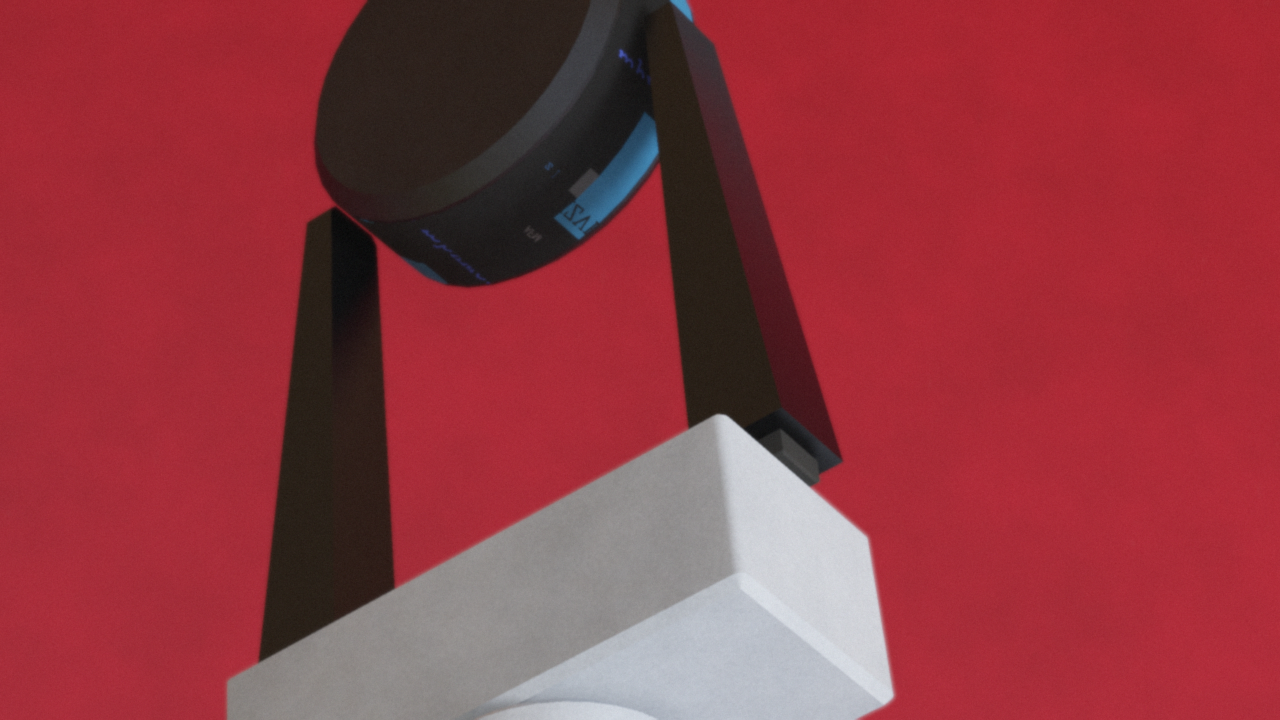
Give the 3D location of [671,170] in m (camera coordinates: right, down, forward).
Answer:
(0.006, -0.038, 0.645)

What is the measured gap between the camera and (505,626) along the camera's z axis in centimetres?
58.0

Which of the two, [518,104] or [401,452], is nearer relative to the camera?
[518,104]

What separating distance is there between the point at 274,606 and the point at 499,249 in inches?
3.66

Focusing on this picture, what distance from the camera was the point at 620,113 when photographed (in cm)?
67.8

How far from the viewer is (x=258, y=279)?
1.474 meters

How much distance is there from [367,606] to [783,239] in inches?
36.41

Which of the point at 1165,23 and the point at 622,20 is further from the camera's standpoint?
the point at 1165,23

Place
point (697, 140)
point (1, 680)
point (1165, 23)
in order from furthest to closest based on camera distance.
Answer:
1. point (1165, 23)
2. point (1, 680)
3. point (697, 140)

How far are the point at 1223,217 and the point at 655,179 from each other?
0.895 ft

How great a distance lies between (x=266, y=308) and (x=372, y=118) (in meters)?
0.773

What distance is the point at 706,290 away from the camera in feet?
2.030

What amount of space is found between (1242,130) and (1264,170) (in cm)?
2.4

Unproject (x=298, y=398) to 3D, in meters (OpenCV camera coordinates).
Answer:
(-0.071, 0.008, 0.682)

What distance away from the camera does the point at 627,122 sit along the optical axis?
680mm

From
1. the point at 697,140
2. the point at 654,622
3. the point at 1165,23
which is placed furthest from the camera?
the point at 1165,23

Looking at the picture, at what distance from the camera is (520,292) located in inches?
58.58

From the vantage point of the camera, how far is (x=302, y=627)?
639 mm

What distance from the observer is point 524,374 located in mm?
1468

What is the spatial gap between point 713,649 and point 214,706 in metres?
0.838

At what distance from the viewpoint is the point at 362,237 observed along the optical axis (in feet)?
2.359

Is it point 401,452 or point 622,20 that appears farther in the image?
point 401,452

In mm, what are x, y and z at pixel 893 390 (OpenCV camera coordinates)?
(116, 14, 1487)
